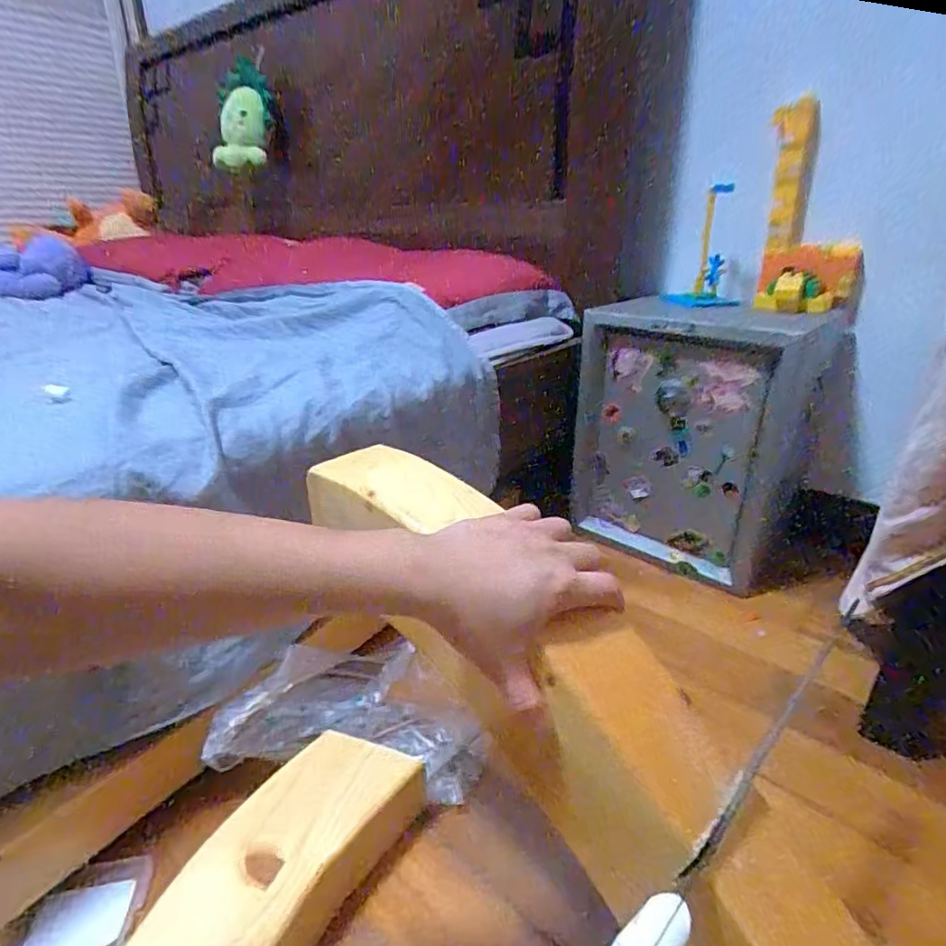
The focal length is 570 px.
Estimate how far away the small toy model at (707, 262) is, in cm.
93.9
